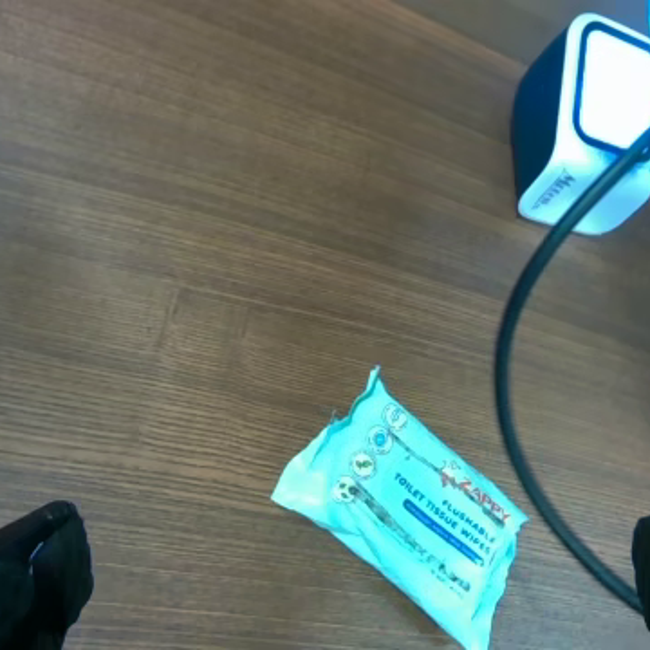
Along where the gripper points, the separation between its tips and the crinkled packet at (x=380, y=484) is 14.7 cm.
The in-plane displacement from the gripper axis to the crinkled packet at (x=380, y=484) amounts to 0.4 cm to the right and 11.9 cm down.
